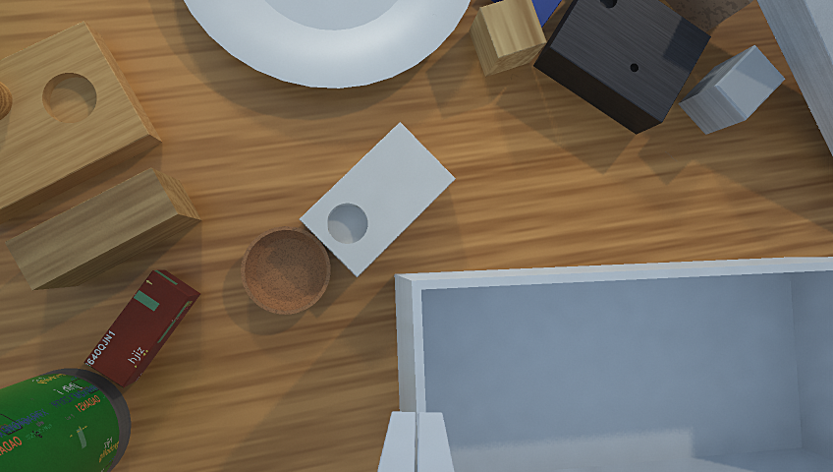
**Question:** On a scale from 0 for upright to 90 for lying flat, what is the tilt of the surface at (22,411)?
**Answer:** approximately 0 degrees

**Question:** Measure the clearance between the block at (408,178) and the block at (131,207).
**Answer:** approximately 6 centimetres

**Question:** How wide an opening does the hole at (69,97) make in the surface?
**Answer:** approximately 3 centimetres

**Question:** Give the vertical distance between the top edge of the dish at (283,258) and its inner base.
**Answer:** approximately 1 centimetre

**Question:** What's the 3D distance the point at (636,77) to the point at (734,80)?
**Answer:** approximately 6 centimetres

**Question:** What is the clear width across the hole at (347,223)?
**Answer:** approximately 2 centimetres

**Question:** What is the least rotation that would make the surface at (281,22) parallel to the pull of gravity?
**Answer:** approximately 67 degrees

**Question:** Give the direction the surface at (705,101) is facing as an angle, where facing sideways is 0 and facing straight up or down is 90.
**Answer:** approximately 0 degrees

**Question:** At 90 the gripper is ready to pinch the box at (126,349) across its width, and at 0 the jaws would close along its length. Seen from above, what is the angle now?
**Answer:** approximately 56 degrees

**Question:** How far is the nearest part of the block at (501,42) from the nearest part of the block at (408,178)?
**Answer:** approximately 7 centimetres

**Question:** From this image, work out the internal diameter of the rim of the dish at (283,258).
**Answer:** approximately 5 centimetres

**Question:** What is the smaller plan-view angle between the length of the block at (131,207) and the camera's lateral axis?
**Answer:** approximately 30 degrees

